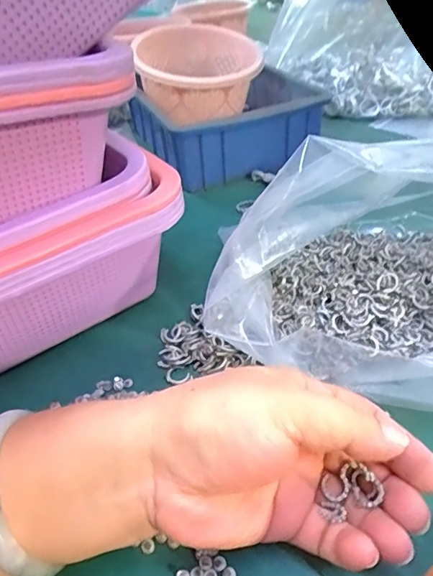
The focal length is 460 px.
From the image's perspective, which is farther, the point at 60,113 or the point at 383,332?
the point at 383,332

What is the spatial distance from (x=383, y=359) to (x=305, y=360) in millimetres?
45

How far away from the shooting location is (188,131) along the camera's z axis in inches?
17.55

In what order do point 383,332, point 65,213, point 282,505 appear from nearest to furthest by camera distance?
point 282,505
point 65,213
point 383,332

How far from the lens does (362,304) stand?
30.7 centimetres

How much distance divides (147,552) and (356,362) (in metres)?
0.150

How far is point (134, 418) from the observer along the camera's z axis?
0.590 feet

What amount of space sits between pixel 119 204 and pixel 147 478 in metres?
0.160

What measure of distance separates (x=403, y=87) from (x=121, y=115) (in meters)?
0.391

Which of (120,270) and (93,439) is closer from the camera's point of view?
(93,439)

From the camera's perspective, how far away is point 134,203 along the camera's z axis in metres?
0.277

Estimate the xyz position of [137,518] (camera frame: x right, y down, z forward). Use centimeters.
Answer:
(-3.0, 8.8, 17.5)

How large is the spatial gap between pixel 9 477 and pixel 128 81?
193 millimetres

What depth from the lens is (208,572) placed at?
204 mm

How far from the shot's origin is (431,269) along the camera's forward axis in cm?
31.9

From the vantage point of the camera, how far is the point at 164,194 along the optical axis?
0.287 metres

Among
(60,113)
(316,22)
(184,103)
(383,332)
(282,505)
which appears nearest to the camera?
(282,505)

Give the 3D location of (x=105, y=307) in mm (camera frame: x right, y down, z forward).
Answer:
(-78, 14, 324)

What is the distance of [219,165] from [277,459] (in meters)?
0.378

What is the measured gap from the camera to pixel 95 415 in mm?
187

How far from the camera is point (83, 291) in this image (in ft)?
0.952

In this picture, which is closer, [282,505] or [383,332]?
[282,505]

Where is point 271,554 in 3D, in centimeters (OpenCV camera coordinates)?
(2.5, 12.1, 21.0)
